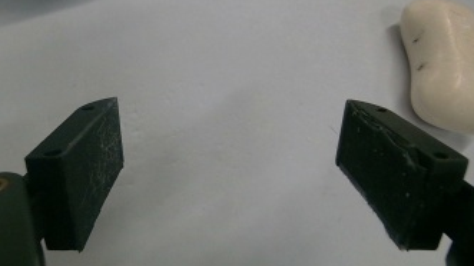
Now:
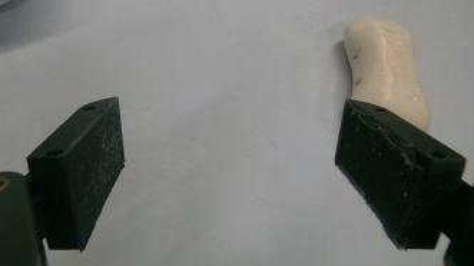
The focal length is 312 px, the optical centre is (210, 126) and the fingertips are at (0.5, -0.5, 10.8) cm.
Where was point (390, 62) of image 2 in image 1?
[459, 46]
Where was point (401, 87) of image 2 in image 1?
out of view
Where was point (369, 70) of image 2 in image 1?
[435, 54]
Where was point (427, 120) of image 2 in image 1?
out of view
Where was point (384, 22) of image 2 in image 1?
[450, 4]
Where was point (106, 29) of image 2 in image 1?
out of view
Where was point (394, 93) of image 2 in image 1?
[467, 79]
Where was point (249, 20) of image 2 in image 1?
out of view
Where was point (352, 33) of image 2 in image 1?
[412, 15]
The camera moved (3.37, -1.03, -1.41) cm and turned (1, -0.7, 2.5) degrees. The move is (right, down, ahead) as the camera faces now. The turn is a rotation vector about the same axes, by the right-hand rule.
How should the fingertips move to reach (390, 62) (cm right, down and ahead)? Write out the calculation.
In image 1: (459, 46)
Lens distortion: small
Without the rotation = (459, 46) rotated by (-1, 0.7, -2.5) degrees = (460, 40)
Shift in x = 460 − 390 = 70 px
Pixels from centre = 460 − 210 = 250 px
Depth = (focal length × move right − pixels from centre × move ahead) ÷ shift = (312 × 3.37 − 250 × (-1.41)) ÷ 70 = (1051.44 − (-352.5)) ÷ 70 = 1403.94 ÷ 70 = 20.1 cm
Right of the camera = (x − centre x) × depth ÷ focal length = (390 − 210) × 20.1 ÷ 312 = 11.6 cm
Down from the camera = (y − centre y) × depth ÷ focal length = (62 − 126) × 20.1 ÷ 312 = -4.1 cm
From the fingertips = (right, down, depth) − fingertips = (11.6, -4.1, 20.1) − (0.5, -0.5, 10.8) = (11.1, -3.6, 9.3) cm
Is that point where the fingertips would close? no
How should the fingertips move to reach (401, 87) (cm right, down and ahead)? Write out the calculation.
In image 1: out of view, so can't triangulate
Estimated depth ≈ 18.8 cm
Right of the camera = (x − centre x) × depth ÷ focal length = (401 − 210) × 18.8 ÷ 312 = 11.5 cm
Down from the camera = (y − centre y) × depth ÷ focal length = (87 − 126) × 18.8 ÷ 312 = -2.4 cm
From the fingertips = (right, down, depth) − fingertips = (11.5, -2.4, 18.8) − (0.5, -0.5, 10.8) = (11.0, -1.9, 8.0) cm
Is that point where the fingertips would close? no
